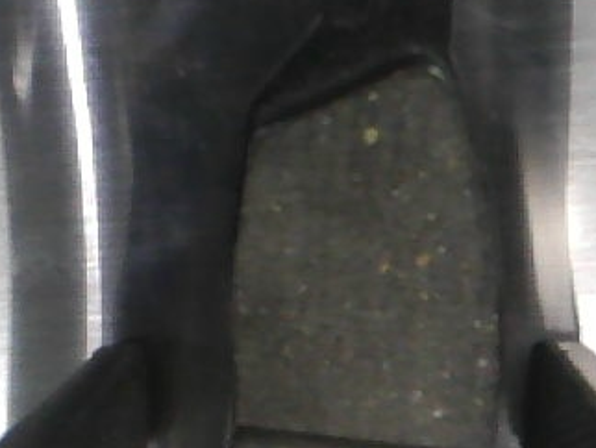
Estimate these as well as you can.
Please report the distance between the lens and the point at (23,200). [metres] Estimated at 0.121 metres.
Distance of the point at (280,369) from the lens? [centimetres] 11.5 centimetres or so.
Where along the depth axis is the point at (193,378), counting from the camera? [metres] Close to 0.129 metres.
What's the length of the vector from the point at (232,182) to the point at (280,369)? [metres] Best guess: 0.025 metres.
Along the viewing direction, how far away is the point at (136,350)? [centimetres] Roughly 11.5 centimetres.
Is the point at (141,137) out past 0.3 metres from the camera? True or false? False
